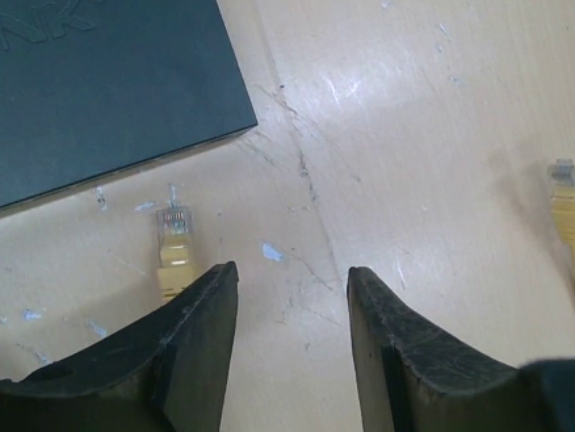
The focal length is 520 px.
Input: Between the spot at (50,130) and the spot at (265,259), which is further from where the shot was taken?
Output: the spot at (265,259)
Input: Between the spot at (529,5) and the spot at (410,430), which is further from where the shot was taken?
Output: the spot at (529,5)
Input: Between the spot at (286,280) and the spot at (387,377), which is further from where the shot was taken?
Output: the spot at (286,280)
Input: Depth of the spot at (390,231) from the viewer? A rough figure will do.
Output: 218 mm
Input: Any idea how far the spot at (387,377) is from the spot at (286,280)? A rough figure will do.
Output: 131 mm
